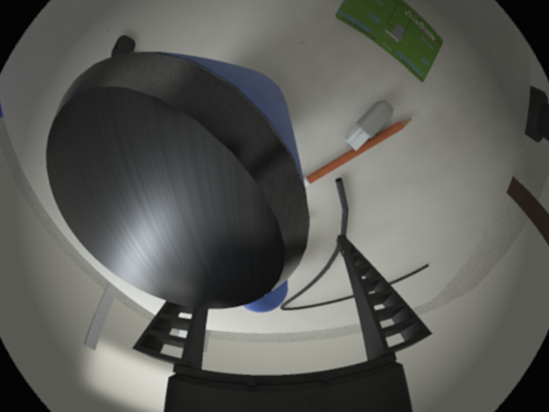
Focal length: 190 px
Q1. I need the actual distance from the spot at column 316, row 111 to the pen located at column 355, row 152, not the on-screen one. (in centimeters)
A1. around 4.4 centimetres

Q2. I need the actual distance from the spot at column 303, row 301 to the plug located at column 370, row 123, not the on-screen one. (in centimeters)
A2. around 31.4 centimetres

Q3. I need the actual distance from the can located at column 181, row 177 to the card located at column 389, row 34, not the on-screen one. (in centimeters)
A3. around 16.2 centimetres

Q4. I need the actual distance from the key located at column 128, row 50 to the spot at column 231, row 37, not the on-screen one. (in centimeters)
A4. around 8.9 centimetres

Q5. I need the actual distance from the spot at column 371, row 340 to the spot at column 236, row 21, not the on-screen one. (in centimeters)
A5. around 21.9 centimetres

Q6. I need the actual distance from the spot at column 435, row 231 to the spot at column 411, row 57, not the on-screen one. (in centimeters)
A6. around 22.8 centimetres

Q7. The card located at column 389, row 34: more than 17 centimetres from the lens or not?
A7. no

